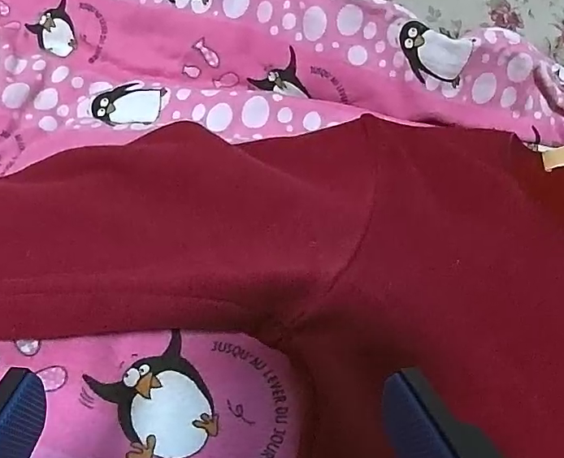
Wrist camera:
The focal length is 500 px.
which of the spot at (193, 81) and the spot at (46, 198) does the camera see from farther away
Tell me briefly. The more distant is the spot at (193, 81).
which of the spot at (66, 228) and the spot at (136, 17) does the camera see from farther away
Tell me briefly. The more distant is the spot at (136, 17).
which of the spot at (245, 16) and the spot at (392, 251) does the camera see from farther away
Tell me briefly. The more distant is the spot at (245, 16).
